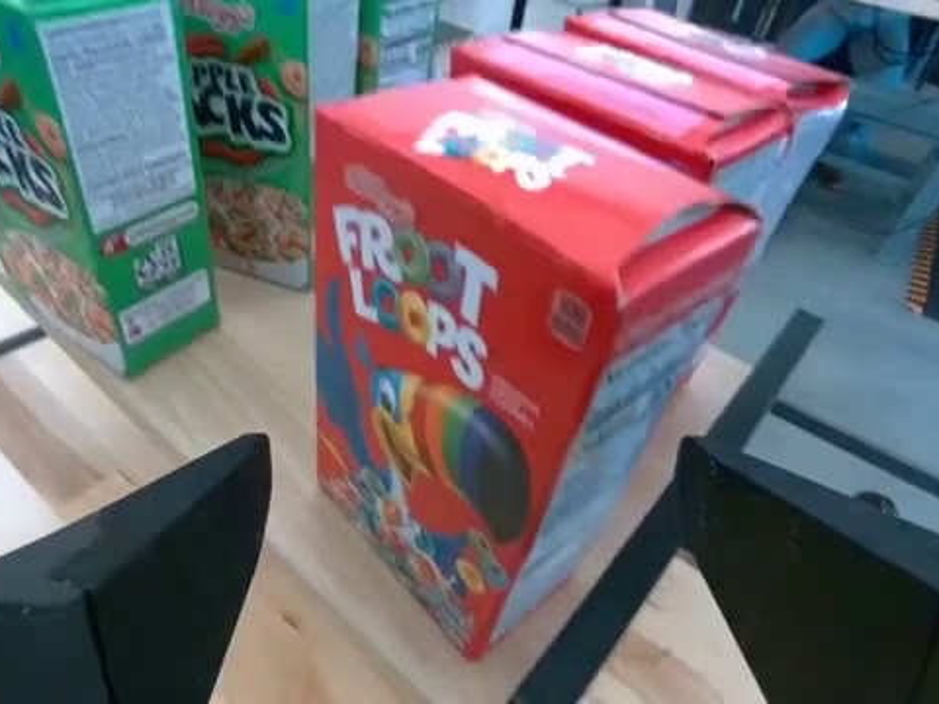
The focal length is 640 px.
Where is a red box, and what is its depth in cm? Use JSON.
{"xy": [709, 128], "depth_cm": 12.9}
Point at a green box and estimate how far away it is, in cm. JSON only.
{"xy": [268, 47], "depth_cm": 21.0}
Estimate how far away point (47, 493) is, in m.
0.35
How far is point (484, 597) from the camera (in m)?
0.14
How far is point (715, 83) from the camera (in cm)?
15.2
